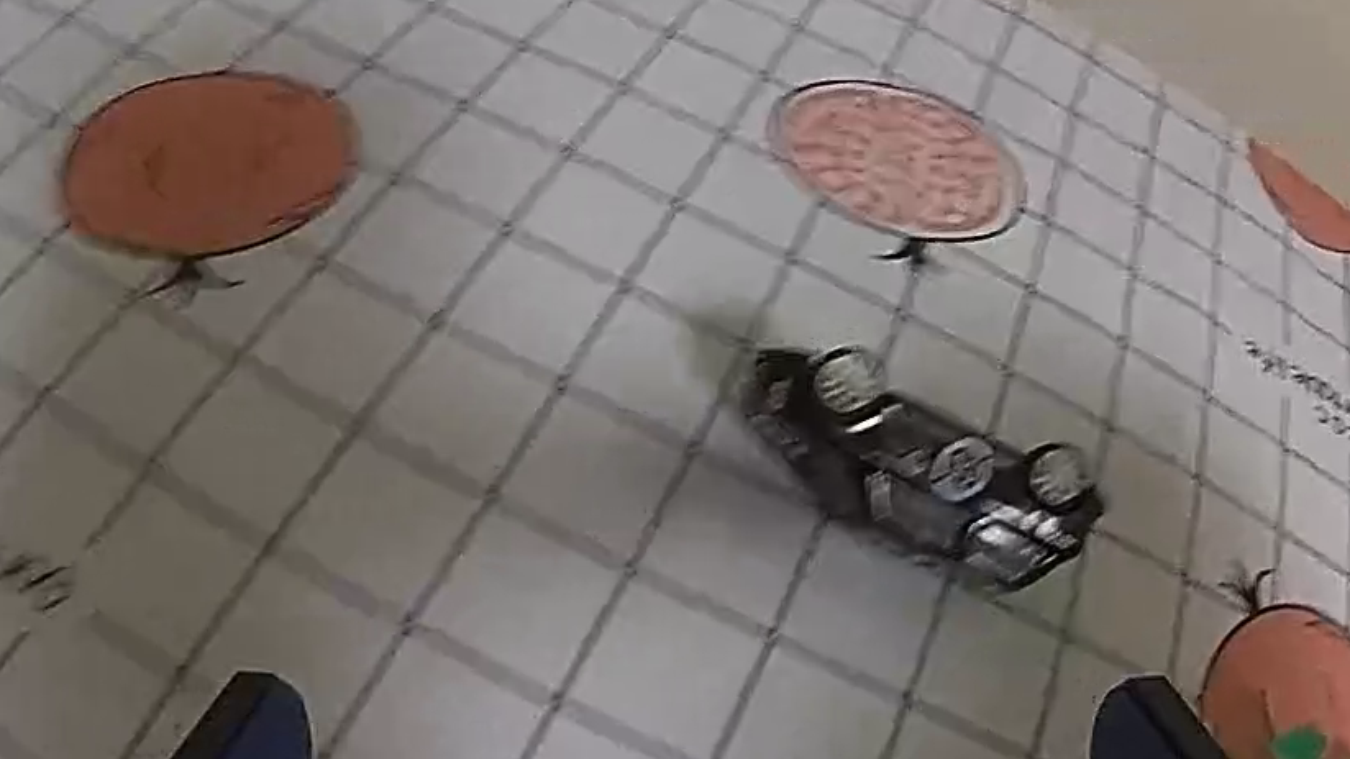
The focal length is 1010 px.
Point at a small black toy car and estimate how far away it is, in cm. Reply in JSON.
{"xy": [884, 459], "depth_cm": 17.7}
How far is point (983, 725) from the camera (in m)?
0.185
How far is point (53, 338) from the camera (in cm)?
17.7
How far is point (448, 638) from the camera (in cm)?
17.0
